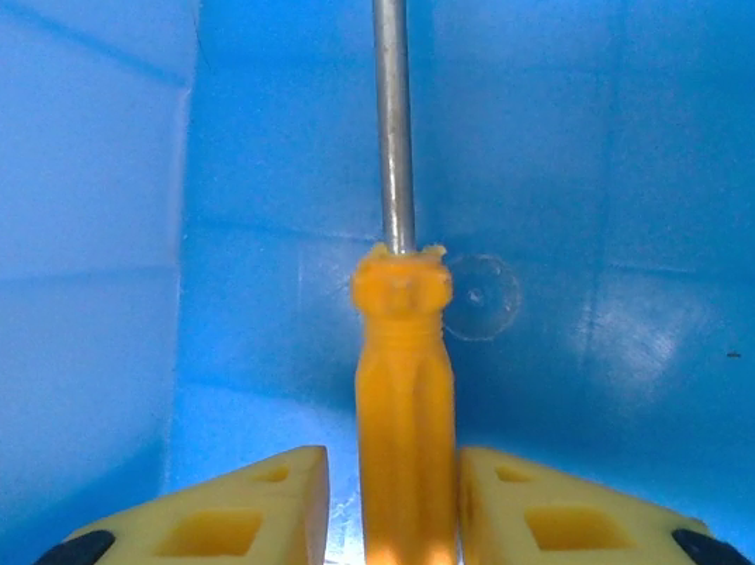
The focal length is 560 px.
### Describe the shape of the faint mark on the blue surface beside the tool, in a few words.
A circle

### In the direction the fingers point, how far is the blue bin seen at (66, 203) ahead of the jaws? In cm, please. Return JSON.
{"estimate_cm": 1.5}

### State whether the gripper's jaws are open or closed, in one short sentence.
The gripper's jaws are open, with the orange handle between them.

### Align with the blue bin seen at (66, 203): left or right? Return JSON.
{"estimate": "left"}

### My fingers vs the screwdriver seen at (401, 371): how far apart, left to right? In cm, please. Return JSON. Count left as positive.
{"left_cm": -0.1}

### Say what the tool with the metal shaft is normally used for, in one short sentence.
It is normally used for tightening and loosening screws.

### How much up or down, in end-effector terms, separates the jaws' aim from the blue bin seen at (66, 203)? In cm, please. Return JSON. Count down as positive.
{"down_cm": -4.3}

